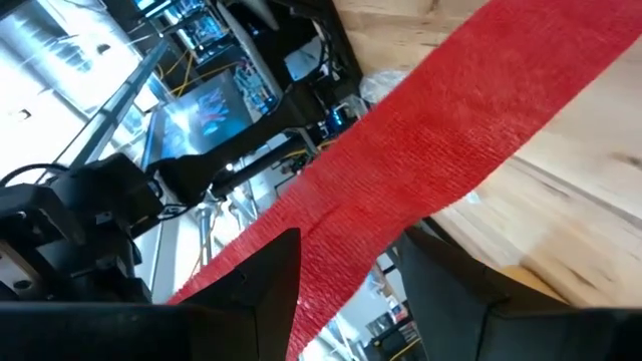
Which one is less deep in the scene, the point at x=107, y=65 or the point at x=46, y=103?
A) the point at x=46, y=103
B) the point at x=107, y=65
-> A) the point at x=46, y=103
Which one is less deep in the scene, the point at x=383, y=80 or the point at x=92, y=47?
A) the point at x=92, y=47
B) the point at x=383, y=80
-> B) the point at x=383, y=80
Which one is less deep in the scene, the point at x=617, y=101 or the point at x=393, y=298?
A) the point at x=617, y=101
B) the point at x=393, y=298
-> A) the point at x=617, y=101
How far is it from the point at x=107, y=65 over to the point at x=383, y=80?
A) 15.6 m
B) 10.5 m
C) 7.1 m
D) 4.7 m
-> D) 4.7 m
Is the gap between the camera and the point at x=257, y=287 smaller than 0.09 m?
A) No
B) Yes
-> B) Yes
